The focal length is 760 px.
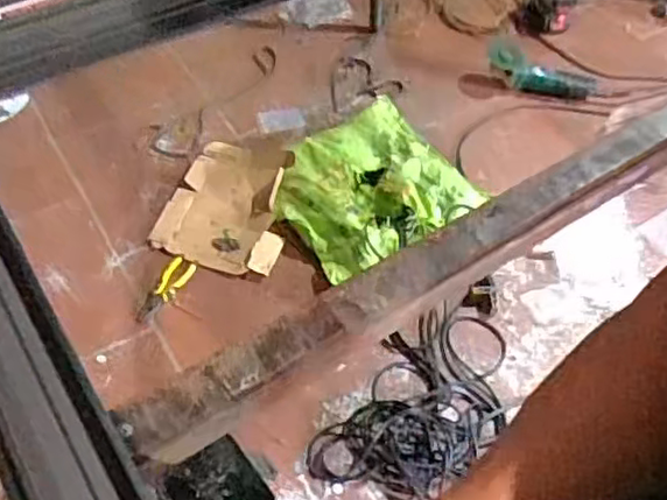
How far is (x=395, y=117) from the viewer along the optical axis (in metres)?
1.89

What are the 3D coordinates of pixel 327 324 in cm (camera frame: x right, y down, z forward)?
(-0.6, 5.6, 56.6)

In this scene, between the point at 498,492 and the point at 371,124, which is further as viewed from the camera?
the point at 371,124

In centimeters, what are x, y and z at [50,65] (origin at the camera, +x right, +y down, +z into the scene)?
(-27.0, -17.6, 70.4)

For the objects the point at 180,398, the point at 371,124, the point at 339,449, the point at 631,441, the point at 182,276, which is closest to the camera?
the point at 631,441

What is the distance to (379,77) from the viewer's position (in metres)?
2.04

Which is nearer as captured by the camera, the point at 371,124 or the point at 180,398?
the point at 180,398

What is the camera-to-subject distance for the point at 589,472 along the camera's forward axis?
0.41 m

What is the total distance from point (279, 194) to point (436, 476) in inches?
26.38

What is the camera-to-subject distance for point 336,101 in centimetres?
197.0

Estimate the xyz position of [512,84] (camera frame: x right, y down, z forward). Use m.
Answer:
(0.466, -0.435, 2.021)

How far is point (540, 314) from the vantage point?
161.8cm

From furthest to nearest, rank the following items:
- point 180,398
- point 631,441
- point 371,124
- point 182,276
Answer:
point 371,124
point 182,276
point 180,398
point 631,441

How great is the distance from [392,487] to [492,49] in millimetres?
1261

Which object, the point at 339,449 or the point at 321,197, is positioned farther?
the point at 321,197

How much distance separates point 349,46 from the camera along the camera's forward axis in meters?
2.05

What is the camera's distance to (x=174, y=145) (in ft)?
5.76

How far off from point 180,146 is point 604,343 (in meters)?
1.46

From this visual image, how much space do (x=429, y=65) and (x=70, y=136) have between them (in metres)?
0.98

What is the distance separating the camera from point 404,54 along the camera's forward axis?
82.35 inches

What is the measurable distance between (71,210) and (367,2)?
3.705ft

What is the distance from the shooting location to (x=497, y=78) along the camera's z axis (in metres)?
2.02

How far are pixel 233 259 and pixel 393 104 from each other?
63.3 centimetres
